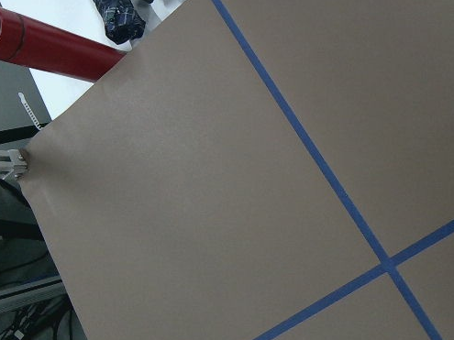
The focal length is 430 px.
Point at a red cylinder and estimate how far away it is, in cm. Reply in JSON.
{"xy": [22, 40], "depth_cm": 52.9}
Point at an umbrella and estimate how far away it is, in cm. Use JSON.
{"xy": [125, 25], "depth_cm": 66.3}
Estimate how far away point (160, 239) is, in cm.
54.5
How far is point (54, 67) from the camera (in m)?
0.590
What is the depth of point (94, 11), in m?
0.747
